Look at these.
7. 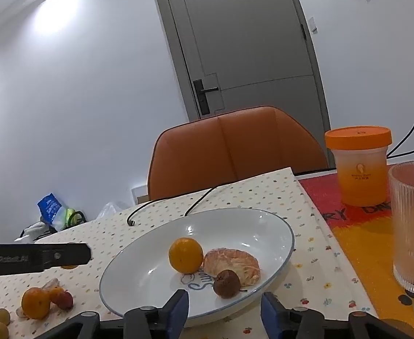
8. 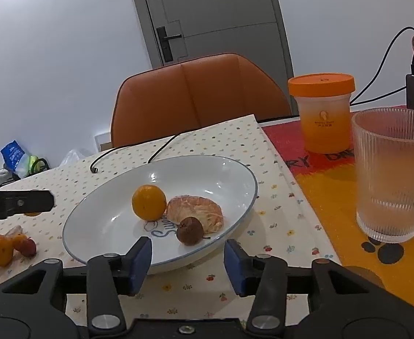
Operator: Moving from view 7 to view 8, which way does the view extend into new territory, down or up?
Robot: down
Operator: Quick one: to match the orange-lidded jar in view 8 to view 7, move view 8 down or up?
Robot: down
